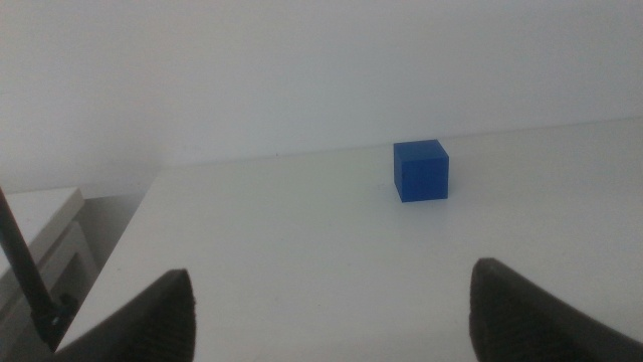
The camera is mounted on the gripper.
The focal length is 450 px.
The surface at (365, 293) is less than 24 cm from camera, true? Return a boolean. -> False
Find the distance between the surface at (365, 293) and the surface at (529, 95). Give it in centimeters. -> 40.6 cm.
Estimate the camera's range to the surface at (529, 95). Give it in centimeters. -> 62.0 cm.
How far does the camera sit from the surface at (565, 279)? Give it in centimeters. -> 36.5 cm.
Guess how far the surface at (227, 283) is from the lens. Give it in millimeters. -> 402 mm.
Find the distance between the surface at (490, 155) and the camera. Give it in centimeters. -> 58.0 cm.
